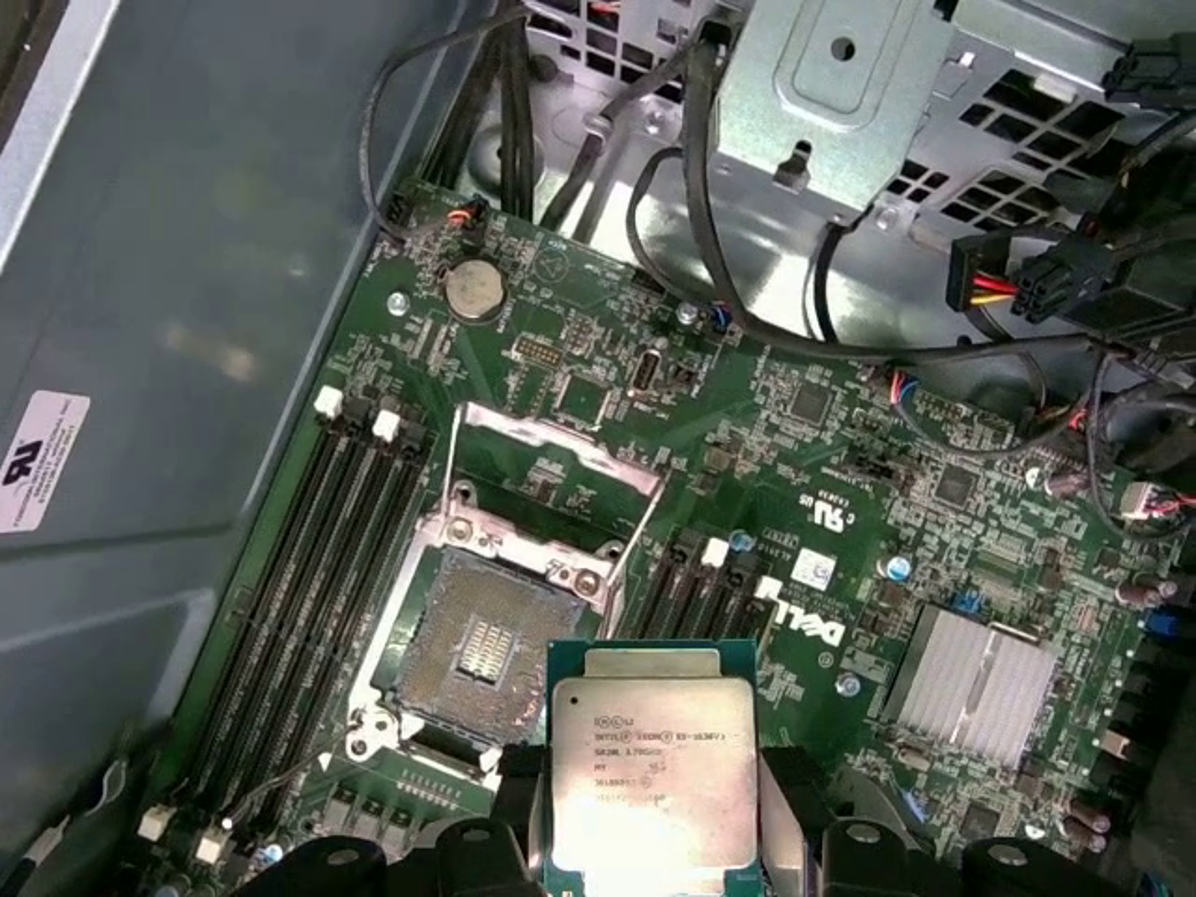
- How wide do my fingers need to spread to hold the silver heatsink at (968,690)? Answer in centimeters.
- about 4.6 cm
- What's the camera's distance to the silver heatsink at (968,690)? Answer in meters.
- about 0.245 m
